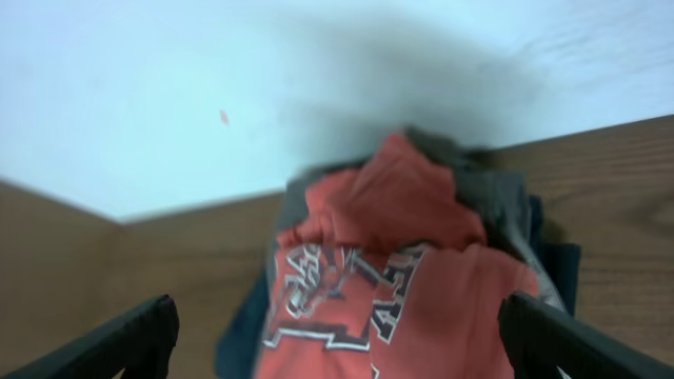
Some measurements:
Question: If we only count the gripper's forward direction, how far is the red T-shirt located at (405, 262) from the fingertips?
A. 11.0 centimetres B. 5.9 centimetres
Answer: A. 11.0 centimetres

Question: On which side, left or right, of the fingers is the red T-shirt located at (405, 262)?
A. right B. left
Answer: A. right

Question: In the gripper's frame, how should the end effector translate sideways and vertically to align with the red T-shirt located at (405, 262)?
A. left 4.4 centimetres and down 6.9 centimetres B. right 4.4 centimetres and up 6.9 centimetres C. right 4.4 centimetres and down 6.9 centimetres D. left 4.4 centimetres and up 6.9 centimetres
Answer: C. right 4.4 centimetres and down 6.9 centimetres

